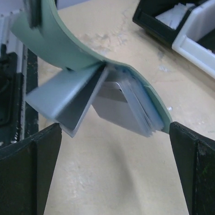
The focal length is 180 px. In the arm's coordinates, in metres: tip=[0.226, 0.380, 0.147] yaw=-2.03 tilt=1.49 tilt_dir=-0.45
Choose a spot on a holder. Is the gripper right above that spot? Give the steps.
Holder: at (58, 44)
Spot straight below the gripper: (131, 168)
Error right in the image: about -0.026 m
Error up in the image: about 0.027 m
Image right, in the arm's axes = (cos(yaw), sin(yaw)) = (cos(-2.03), sin(-2.03)) = (-0.443, -0.896)
Image up, in the arm's axes = (-sin(yaw), cos(yaw)) = (0.896, -0.443)
Move = error right * image right + error up * image up = -0.026 * (-0.443, -0.896) + 0.027 * (0.896, -0.443) = (0.036, 0.011) m
New position = tip + move = (0.226, 0.380) + (0.036, 0.011) = (0.262, 0.391) m
Distance to move = sqrt(0.036^2 + 0.011^2) = 0.038 m
Lined up (within 0.02 m)? 0.038 >= 0.02, so no
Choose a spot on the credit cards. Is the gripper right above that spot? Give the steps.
Credit cards: at (124, 108)
Spot straight below the gripper: (131, 168)
Error right in the image: about 0.008 m (as if seen from straight overhead; perspective puts the point's pixel left of the landing spot)
Error up in the image: about 0.013 m
Image right, in the arm's axes = (cos(yaw), sin(yaw)) = (cos(-2.03), sin(-2.03)) = (-0.443, -0.896)
Image up, in the arm's axes = (-sin(yaw), cos(yaw)) = (0.896, -0.443)
Move = error right * image right + error up * image up = 0.008 * (-0.443, -0.896) + 0.013 * (0.896, -0.443) = (0.008, -0.013) m
New position = tip + move = (0.226, 0.380) + (0.008, -0.013) = (0.234, 0.367) m
Distance to move = sqrt(0.008^2 + (-0.013)^2) = 0.015 m
Lined up (within 0.02 m)? 0.015 < 0.02, so yes
